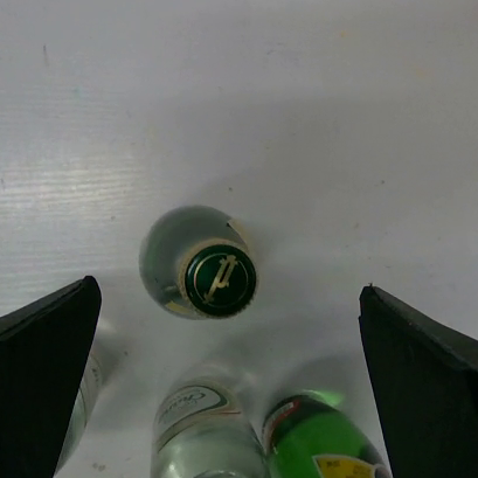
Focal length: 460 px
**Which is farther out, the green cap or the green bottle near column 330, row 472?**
the green bottle

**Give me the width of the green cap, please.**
~2.5 cm

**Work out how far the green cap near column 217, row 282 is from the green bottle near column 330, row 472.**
~15.5 cm

